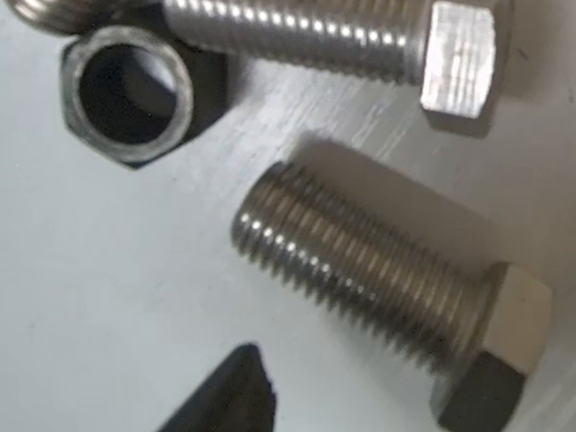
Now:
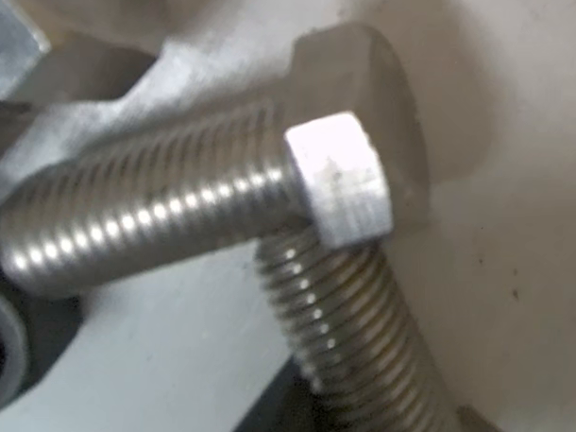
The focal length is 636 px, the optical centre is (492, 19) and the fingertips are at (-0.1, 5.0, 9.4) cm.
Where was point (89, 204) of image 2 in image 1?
out of view
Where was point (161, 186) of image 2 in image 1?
out of view
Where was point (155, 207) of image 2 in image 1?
[301, 11]
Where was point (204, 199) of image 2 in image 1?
[341, 22]
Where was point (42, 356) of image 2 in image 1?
[201, 115]
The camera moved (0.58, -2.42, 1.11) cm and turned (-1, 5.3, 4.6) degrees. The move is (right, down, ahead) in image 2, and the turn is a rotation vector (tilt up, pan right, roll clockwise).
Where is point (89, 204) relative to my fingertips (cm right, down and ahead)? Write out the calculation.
Match in image 1: out of view, so can't triangulate
Depth: about 7.5 cm
Right of the camera = (x - centre x) * depth / focal length = (89 - 492) * 7.5 / 636 = -4.8 cm
Down from the camera = (y - centre y) * depth / focal length = (204 - 19) * 7.5 / 636 = 2.2 cm
From the fingertips = (right, down, depth) - fingertips = (-4.8, 2.2, 7.5) - (-0.1, 5.0, 9.4) = (-4.7, -2.8, -1.9) cm
Between the fingers? no
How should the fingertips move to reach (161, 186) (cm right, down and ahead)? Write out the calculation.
Match in image 1: out of view, so can't triangulate
Depth: about 7.6 cm
Right of the camera = (x - centre x) * depth / focal length = (161 - 492) * 7.6 / 636 = -4.0 cm
Down from the camera = (y - centre y) * depth / focal length = (186 - 19) * 7.6 / 636 = 2.0 cm
From the fingertips = (right, down, depth) - fingertips = (-4.0, 2.0, 7.6) - (-0.1, 5.0, 9.4) = (-3.9, -3.0, -1.8) cm
Between the fingers? no
